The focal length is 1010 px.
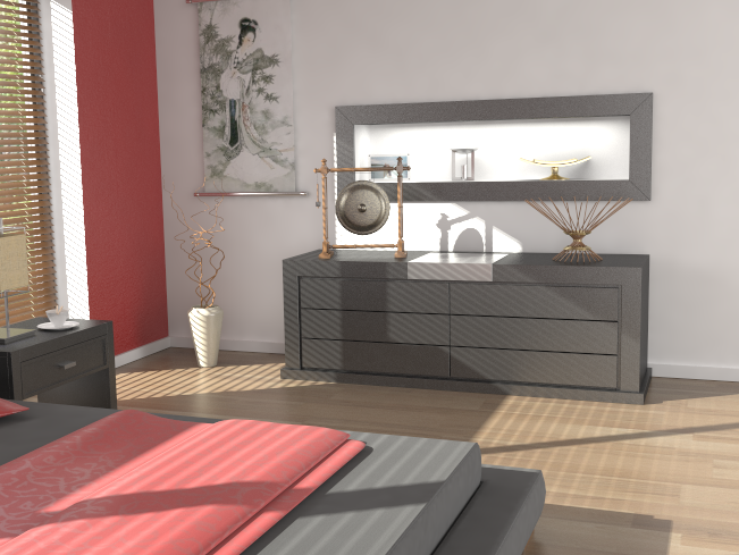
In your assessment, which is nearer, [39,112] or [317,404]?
[317,404]

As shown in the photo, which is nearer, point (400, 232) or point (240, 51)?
point (400, 232)

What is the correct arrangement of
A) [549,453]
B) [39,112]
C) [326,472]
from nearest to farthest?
1. [326,472]
2. [549,453]
3. [39,112]

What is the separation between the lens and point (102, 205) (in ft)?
17.2

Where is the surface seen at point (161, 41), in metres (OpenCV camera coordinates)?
(-1.19, -1.35, 5.69)

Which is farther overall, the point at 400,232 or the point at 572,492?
the point at 400,232

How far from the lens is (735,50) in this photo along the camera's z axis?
476 cm

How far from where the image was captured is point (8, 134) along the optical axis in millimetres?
4774

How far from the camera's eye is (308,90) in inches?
214

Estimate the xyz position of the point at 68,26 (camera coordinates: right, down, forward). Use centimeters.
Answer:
(-151, -126, 496)

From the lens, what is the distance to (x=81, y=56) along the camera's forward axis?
5.02 m

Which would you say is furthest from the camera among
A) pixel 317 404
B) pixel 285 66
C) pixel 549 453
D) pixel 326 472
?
pixel 285 66

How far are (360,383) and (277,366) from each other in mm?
624

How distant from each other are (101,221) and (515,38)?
2.32 m

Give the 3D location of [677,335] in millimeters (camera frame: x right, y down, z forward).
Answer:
(1481, 280, 5005)

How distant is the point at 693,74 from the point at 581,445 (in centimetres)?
195

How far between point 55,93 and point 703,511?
142 inches

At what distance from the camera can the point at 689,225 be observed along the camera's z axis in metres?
4.92

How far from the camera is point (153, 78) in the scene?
5698 millimetres

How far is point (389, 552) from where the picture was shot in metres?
2.16

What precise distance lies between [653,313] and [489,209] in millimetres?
946

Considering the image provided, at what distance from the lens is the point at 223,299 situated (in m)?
5.78

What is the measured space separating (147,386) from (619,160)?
104 inches
